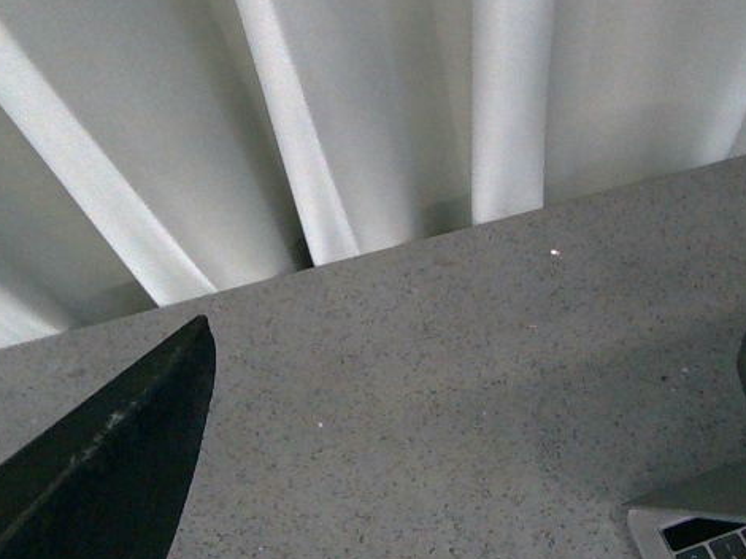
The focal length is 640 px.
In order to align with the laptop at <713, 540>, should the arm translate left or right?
Right for the laptop at <713, 540>.

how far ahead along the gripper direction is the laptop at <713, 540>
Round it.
Something like 0.12 meters.

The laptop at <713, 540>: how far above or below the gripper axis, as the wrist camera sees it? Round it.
Move 0.24 meters down.

